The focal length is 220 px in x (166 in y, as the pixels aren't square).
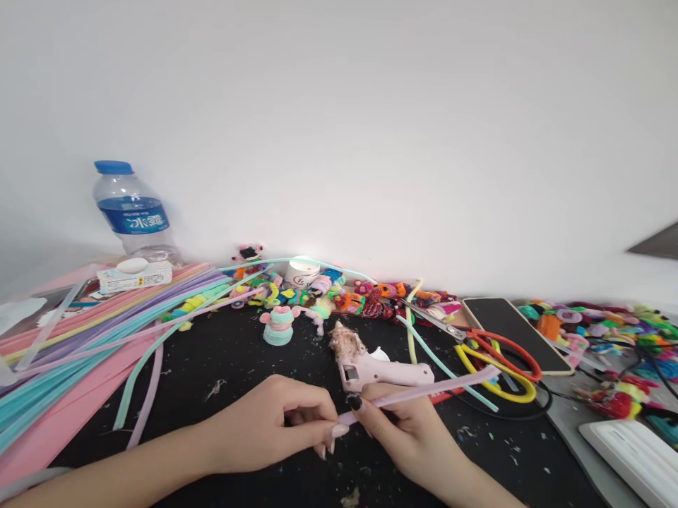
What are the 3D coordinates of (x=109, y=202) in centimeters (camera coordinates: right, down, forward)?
(-27.7, -8.2, 25.1)

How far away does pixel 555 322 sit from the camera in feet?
1.340

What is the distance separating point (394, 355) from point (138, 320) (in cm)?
34.2

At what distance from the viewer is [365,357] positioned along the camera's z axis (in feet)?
0.916

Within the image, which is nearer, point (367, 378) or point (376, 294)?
point (367, 378)

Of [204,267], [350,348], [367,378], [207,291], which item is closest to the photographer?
[367,378]

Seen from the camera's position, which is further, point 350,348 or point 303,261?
point 303,261

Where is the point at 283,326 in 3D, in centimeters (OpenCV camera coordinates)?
(-7.0, 12.1, 27.5)

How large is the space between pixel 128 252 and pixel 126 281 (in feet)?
0.197

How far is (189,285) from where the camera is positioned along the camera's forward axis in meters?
0.317

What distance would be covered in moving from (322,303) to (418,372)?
0.545 feet

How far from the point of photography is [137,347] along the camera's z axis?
0.247m

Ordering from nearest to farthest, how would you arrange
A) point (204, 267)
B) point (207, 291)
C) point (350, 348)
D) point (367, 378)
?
point (367, 378), point (350, 348), point (207, 291), point (204, 267)

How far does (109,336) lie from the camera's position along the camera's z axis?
0.240 m

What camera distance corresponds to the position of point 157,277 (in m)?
0.302

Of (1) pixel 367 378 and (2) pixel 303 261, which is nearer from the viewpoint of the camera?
(1) pixel 367 378

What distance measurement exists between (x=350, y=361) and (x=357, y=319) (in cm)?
9.8

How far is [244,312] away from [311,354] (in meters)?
0.127

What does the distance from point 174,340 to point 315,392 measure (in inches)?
8.09

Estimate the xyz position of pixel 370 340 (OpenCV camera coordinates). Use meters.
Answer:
(0.045, 0.171, 0.332)

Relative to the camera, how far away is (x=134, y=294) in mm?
283

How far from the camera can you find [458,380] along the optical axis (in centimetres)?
16.6

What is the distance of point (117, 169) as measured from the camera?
239 millimetres
